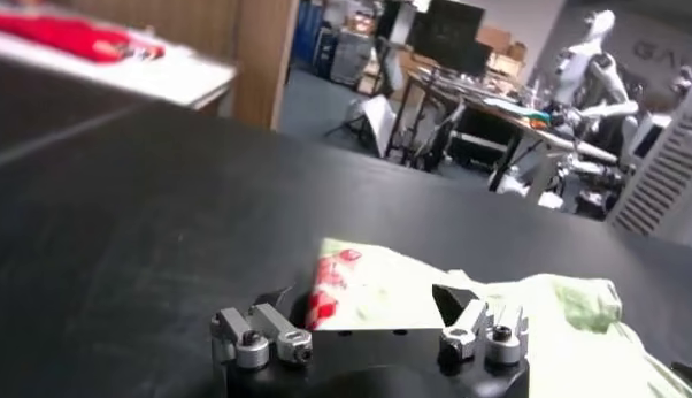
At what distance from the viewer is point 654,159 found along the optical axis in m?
1.383

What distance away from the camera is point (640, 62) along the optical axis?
607.3 cm

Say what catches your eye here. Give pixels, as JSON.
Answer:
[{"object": "green cloth", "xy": [570, 326]}]

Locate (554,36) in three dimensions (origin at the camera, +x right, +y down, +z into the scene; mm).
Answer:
(3559, -2769, 6389)

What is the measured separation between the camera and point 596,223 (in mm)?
680

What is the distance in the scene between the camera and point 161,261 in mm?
286

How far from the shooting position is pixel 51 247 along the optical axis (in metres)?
0.267

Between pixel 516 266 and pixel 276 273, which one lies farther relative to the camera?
pixel 516 266

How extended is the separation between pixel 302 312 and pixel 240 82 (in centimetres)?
105.6

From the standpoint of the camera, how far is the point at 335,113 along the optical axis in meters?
4.294

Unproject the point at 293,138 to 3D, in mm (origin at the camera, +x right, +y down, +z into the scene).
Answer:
(-85, -98, 617)

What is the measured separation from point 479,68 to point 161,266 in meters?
4.141

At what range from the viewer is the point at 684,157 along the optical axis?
49.05 inches

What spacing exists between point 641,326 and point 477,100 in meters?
1.939

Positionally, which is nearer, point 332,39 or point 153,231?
point 153,231

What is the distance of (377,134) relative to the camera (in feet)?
10.710

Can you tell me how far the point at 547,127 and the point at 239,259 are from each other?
1.806 meters

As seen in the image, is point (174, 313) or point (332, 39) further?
point (332, 39)
